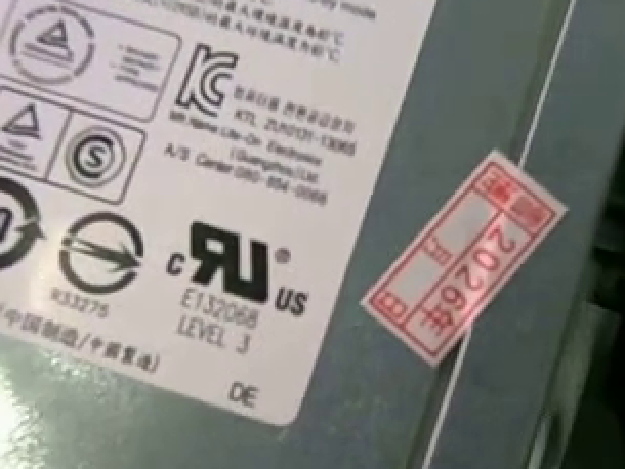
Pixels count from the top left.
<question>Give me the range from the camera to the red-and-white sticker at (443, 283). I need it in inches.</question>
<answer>2.3 inches.</answer>
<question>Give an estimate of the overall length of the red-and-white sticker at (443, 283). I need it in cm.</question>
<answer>It's about 1.5 centimetres long.</answer>
